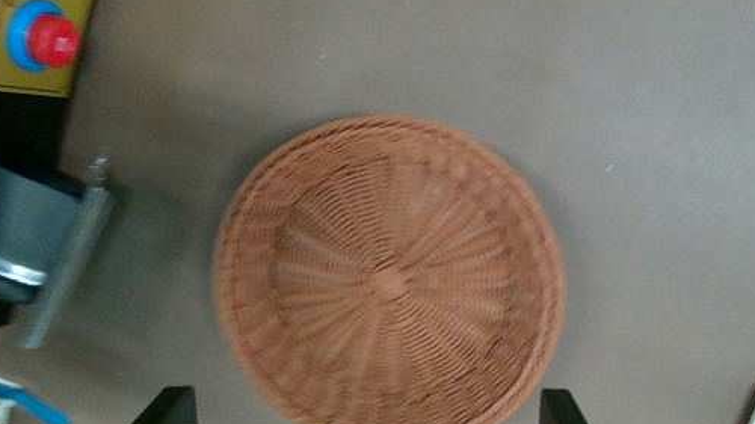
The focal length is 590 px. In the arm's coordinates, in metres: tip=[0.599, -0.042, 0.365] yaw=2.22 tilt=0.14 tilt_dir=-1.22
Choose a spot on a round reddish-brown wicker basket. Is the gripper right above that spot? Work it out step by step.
Round reddish-brown wicker basket: pixel (390, 281)
Where the gripper would land: (452, 220)
Error right in the image ≈ -0.055 m
Error up in the image ≈ -0.055 m
Image right, in the arm's axes = (cos(yaw), sin(yaw)) = (cos(2.22), sin(2.22)) = (-0.605, 0.797)
Image up, in the arm's axes = (-sin(yaw), cos(yaw)) = (-0.797, -0.605)
Move = error right × image right + error up × image up = -0.055 × (-0.605, 0.797) + (-0.055) × (-0.797, -0.605) = (0.077, -0.011) m
New position = tip + move = (0.599, -0.042) + (0.077, -0.011) = (0.676, -0.053) m
Length of the move = √(0.077² + (-0.011)²) = 0.078 m
Lined up (within 0.02 m)? 0.078 ≥ 0.02, so no
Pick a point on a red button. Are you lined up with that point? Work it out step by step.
Red button: pixel (55, 35)
Where the gripper would land: (452, 220)
Error right in the image ≈ -0.307 m
Error up in the image ≈ 0.154 m
Image right, in the arm's axes = (cos(yaw), sin(yaw)) = (cos(2.22), sin(2.22)) = (-0.605, 0.797)
Image up, in the arm's axes = (-sin(yaw), cos(yaw)) = (-0.797, -0.605)
Move = error right × image right + error up × image up = -0.307 × (-0.605, 0.797) + 0.154 × (-0.797, -0.605) = (0.063, -0.338) m
New position = tip + move = (0.599, -0.042) + (0.063, -0.338) = (0.662, -0.380) m
Length of the move = √(0.063² + (-0.338)²) = 0.344 m
Lined up (within 0.02 m)? 0.344 ≥ 0.02, so no
